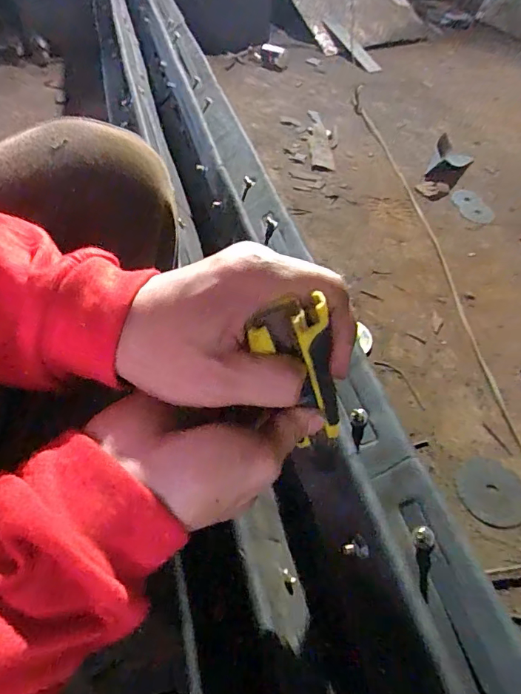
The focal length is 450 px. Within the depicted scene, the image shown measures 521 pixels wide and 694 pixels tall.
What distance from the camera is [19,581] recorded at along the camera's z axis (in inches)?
5.91

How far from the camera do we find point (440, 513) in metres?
0.339

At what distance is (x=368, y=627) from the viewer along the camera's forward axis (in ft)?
1.023

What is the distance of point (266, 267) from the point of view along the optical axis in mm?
193

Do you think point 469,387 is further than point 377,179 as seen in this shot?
No

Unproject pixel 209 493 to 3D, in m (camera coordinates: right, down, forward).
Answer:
(-0.021, 0.059, 0.183)

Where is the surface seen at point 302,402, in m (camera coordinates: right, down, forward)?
(0.022, 0.029, 0.236)

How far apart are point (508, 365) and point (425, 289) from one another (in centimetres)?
21.7

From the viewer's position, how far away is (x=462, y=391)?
760 millimetres

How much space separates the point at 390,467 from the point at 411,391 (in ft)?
1.368

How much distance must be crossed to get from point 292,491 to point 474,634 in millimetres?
152

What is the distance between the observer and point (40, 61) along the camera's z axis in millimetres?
1656

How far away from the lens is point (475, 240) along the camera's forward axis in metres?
1.035

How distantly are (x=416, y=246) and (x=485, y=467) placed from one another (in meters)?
0.536

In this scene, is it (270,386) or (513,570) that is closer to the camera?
(270,386)

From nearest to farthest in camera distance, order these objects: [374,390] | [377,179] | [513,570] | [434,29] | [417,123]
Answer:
[374,390] < [513,570] < [377,179] < [417,123] < [434,29]

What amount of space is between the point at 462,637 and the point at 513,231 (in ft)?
3.334

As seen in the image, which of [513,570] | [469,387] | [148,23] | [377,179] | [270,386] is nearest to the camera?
[270,386]

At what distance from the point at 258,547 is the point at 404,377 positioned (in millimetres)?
549

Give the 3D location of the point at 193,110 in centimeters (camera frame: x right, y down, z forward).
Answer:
(-10.1, -35.6, 67.8)

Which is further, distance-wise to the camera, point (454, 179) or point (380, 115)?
point (380, 115)

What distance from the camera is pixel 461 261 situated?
38.42 inches

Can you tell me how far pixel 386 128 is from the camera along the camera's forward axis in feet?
4.723
